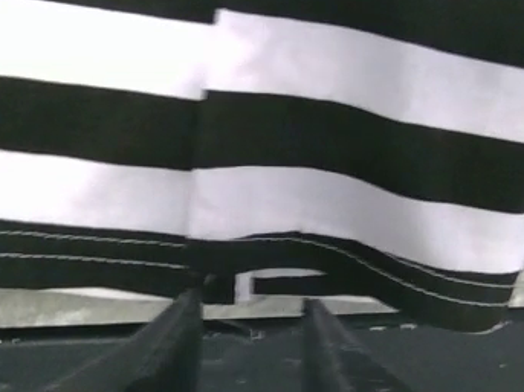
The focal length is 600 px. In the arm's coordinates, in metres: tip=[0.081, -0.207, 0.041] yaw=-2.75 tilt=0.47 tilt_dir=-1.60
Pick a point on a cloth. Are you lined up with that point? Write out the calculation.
Cloth: pixel (243, 81)
Going straight down, the gripper lands at: (232, 246)
Error right in the picture: about 0.004 m
Error up in the picture: about 0.049 m
Picture right, in the arm's axes = (cos(yaw), sin(yaw)) = (cos(-2.75), sin(-2.75)) = (-0.924, -0.382)
Picture up, in the arm's axes = (-sin(yaw), cos(yaw)) = (0.382, -0.924)
Move = error right * picture right + error up * picture up = 0.004 * (-0.924, -0.382) + 0.049 * (0.382, -0.924) = (0.015, -0.047) m
Goal = tip + move = (0.081, -0.207) + (0.015, -0.047) = (0.096, -0.254) m
Distance to move = sqrt(0.015^2 + (-0.047)^2) = 0.049 m
Lined up (within 0.02 m)? 0.049 >= 0.02, so no
